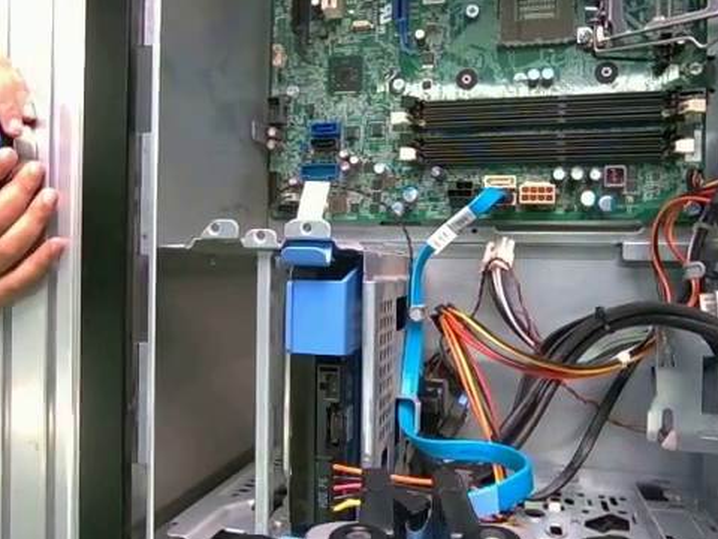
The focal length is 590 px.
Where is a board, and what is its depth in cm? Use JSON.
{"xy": [346, 78], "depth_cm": 35.2}
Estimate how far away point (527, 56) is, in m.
0.33
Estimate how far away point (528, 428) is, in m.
0.28
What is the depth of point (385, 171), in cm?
34.3
